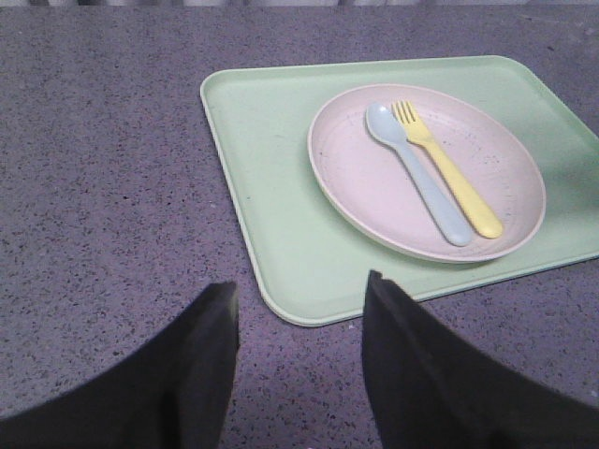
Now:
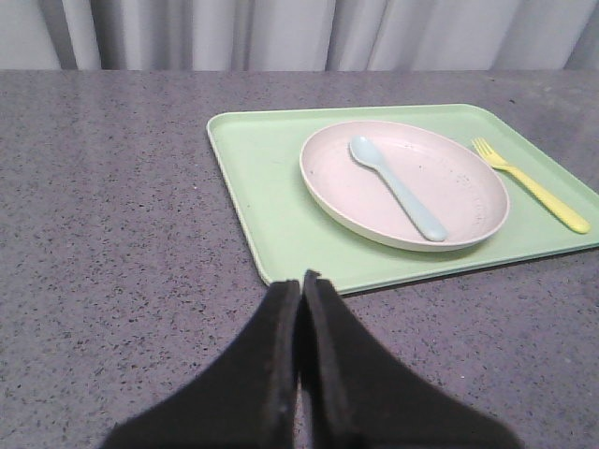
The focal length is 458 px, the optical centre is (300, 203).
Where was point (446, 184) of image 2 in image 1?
[473, 167]
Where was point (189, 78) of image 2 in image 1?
[180, 17]
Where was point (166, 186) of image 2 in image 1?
[154, 170]
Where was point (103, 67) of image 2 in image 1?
[79, 3]
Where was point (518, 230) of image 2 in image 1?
[549, 226]
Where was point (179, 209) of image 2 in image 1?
[169, 201]
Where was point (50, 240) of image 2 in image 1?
[21, 247]
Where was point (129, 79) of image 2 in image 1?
[109, 20]
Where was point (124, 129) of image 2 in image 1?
[104, 91]
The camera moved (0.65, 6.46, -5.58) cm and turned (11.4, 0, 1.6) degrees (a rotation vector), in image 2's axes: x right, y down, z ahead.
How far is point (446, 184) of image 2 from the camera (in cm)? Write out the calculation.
In image 1: (473, 167)
Lens distortion: small
Corrected for the turn = (473, 167) rotated by (-11.4, 0, -1.6) degrees = (474, 254)
Disparity in y = 254 - 184 = 70 px
Pixels from centre = 254 - 203 = 51 px
Depth = (focal length * move down - pixels from centre * move ahead) / disparity = (458 * 6.46 - 51 * (-5.58)) / 70 = (2958.68 - (-284.58)) / 70 = 3243.26 / 70 = 46.3 cm
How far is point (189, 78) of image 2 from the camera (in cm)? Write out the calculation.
In image 1: (180, 17)
Lens distortion: small
Corrected for the turn = (180, 17) rotated by (-11.4, 0, -1.6) degrees = (183, 120)
Disparity in y = 120 - 78 = 42 px
Pixels from centre = 120 - 203 = -83 px
Depth = (focal length * move down - pixels from centre * move ahead) / disparity = (458 * 6.46 - (-83) * (-5.58)) / 42 = (2958.68 - 463.14) / 42 = 2495.54 / 42 = 59.4 cm
